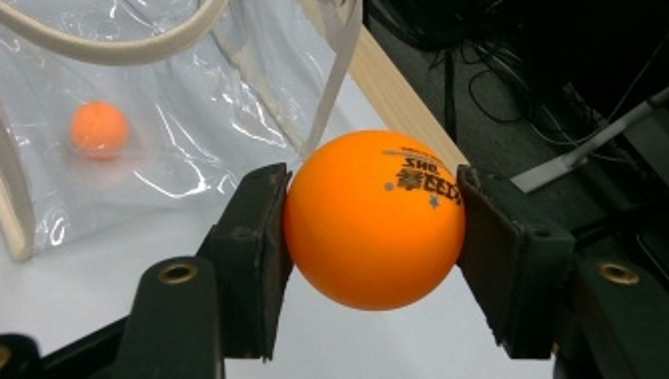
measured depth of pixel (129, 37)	0.393 meters
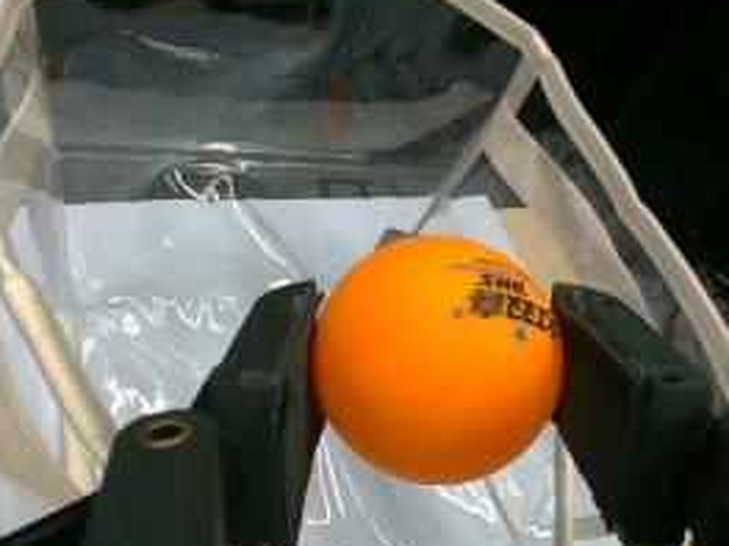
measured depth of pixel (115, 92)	0.269 meters
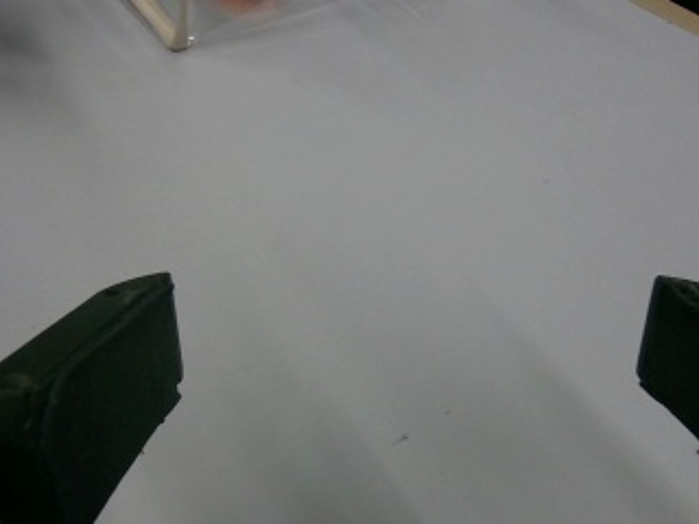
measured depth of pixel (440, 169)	0.235 meters
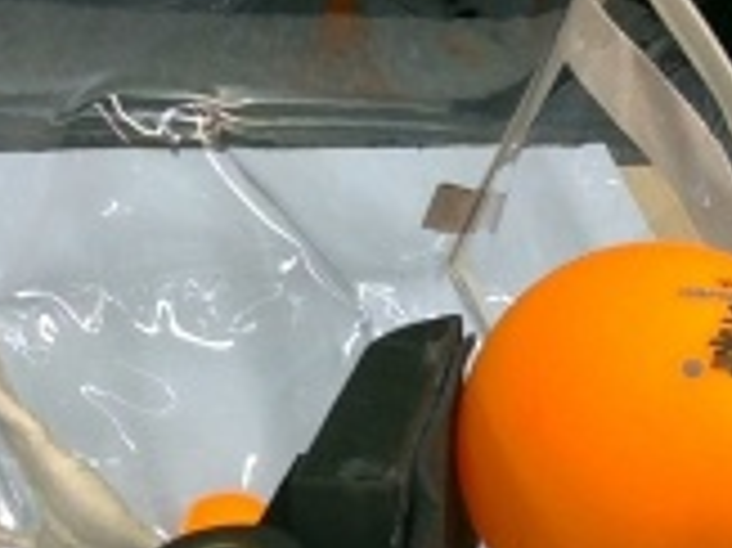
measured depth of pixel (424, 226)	0.475 meters
